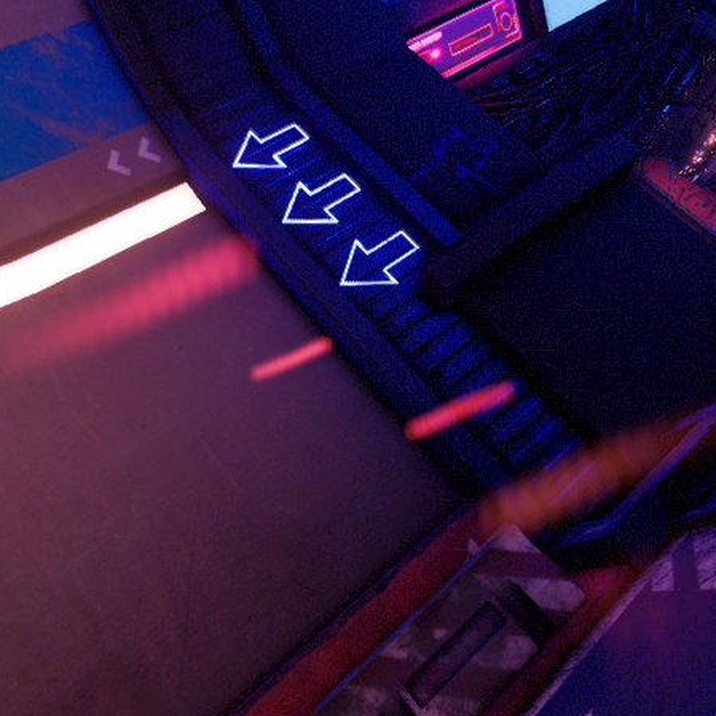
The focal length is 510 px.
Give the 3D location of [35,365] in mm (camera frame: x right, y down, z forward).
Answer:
(-4499, 130, 7192)

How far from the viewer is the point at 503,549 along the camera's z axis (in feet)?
15.9

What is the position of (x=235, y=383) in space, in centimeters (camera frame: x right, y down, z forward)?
(-178, 39, 743)

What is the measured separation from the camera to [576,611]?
4.49 m

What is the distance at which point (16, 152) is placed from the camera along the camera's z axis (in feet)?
26.1

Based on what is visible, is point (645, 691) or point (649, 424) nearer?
point (645, 691)

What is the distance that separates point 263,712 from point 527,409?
15.8 feet

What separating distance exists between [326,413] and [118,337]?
327 centimetres

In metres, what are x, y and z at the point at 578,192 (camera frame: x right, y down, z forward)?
(3.39, -2.53, 7.93)

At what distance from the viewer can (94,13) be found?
7.97 metres

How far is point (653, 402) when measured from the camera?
22.2 ft

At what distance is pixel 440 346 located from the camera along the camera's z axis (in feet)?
24.1

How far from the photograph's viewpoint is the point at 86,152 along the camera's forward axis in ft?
27.4

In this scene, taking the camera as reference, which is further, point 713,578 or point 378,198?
point 378,198

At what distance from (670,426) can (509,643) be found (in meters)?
3.86

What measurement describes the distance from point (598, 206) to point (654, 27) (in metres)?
17.9

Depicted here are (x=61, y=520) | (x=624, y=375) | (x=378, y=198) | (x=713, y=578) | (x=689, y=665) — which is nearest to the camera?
(x=689, y=665)

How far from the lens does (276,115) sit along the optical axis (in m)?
9.17

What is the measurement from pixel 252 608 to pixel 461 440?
10.8 feet

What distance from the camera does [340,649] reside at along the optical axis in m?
5.46

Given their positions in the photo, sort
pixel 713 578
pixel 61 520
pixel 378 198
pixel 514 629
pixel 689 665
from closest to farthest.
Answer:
1. pixel 689 665
2. pixel 713 578
3. pixel 514 629
4. pixel 61 520
5. pixel 378 198

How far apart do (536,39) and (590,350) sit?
10.1 m

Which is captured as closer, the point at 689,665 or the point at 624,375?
the point at 689,665
